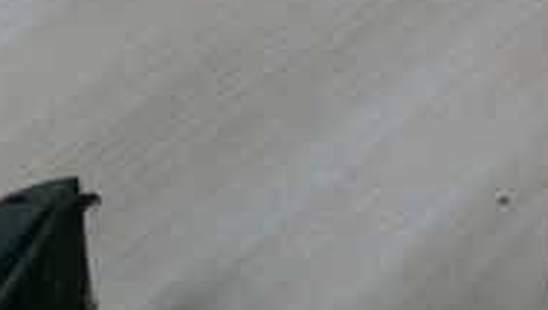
**Question:** Is the spot at (x=131, y=198) farther from the camera than the spot at (x=94, y=10)?
**Answer:** no

**Question:** How much distance lies between the spot at (x=410, y=68) and the spot at (x=94, y=10), point to point? Reply in plain English.
**Answer:** A string stretched from the spot at (x=410, y=68) to the spot at (x=94, y=10) would measure 7.8 centimeters.

**Question:** I want to know how far the spot at (x=152, y=201) is from the camera. Reply in plain English.
**Answer:** Seen from the camera, the spot at (x=152, y=201) lies at a depth of 13.0 centimeters.

**Question:** the depth at the spot at (x=450, y=102)? Reply in plain English.
**Answer:** The scene depth at the spot at (x=450, y=102) is 13.3 centimeters.

**Question:** The spot at (x=155, y=175) nearer to the lens than the spot at (x=123, y=24)?
**Answer:** yes

**Question:** Estimate how far from the lens the spot at (x=410, y=68) is. Reply in plain English.
**Answer:** In camera coordinates, the spot at (x=410, y=68) has a depth of 13.9 centimeters.

**Question:** I'm wondering how far the spot at (x=155, y=175) is from the spot at (x=152, y=201). Reply in plain English.
**Answer:** The real-world distance between the spot at (x=152, y=201) and the spot at (x=155, y=175) is approximately 0.6 centimeters.

**Question:** How far is it from the spot at (x=131, y=198) over to the spot at (x=450, y=102)? Reply in plain English.
**Answer:** Going straight from the spot at (x=131, y=198) to the spot at (x=450, y=102) covers 7.0 centimeters.

